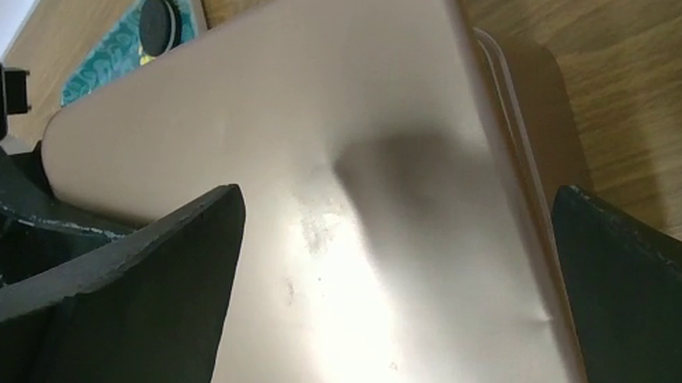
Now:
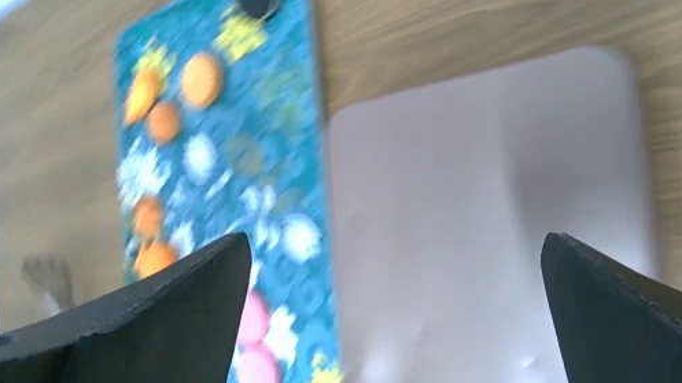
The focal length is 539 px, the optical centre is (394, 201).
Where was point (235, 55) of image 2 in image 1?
hidden
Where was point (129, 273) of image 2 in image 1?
hidden
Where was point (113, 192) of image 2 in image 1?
hidden
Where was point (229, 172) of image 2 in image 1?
hidden
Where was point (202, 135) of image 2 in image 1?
hidden
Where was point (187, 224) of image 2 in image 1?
hidden
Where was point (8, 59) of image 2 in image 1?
out of view
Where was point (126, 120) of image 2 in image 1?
hidden
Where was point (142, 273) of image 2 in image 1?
hidden
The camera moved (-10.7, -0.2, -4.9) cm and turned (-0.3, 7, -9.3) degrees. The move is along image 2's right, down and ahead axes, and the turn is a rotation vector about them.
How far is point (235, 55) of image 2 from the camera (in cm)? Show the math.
Match in image 1: hidden, so can't triangulate
Depth by eye ≈ 48.8 cm
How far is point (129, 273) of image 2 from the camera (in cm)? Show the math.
Match in image 1: hidden, so can't triangulate
Depth by eye ≈ 54.1 cm
